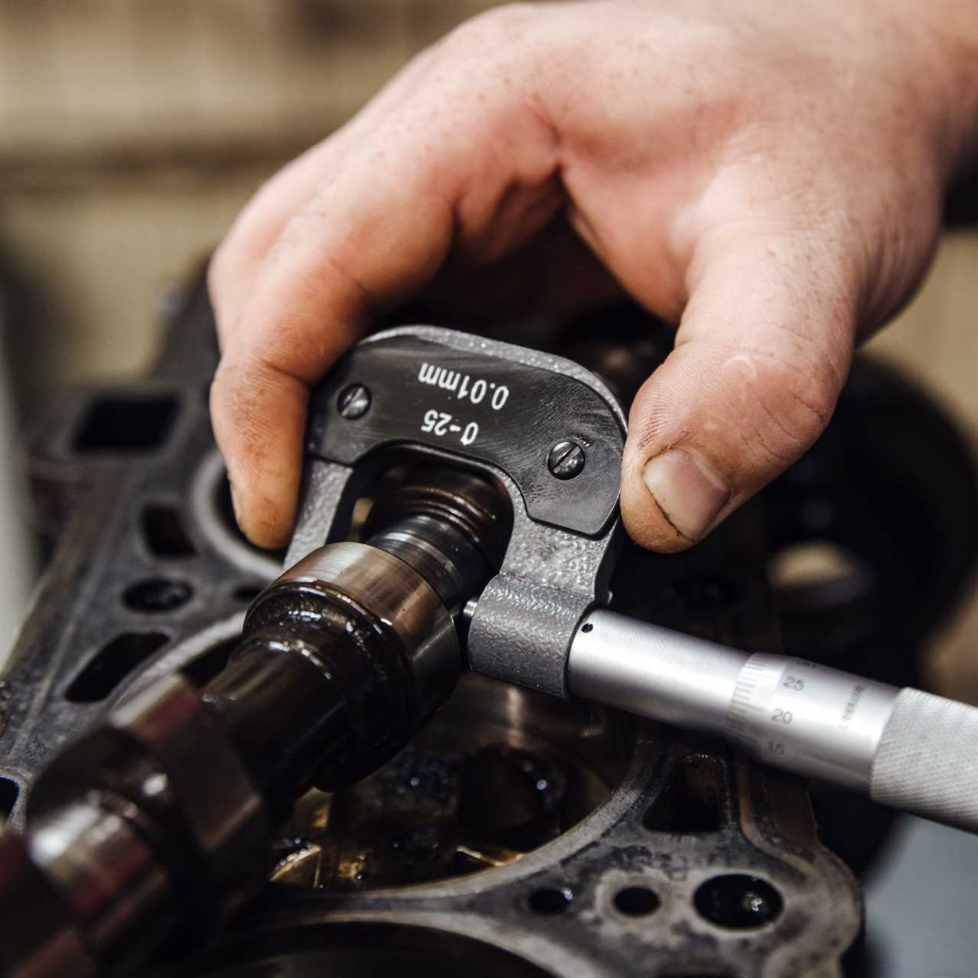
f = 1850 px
the micrometer frame width, estimated (cm): 6
d(the micrometer frame at (538, 540), the dark metal part at (481, 419)) (cm): 2
length of the dark metal part at (481, 419) (cm): 5
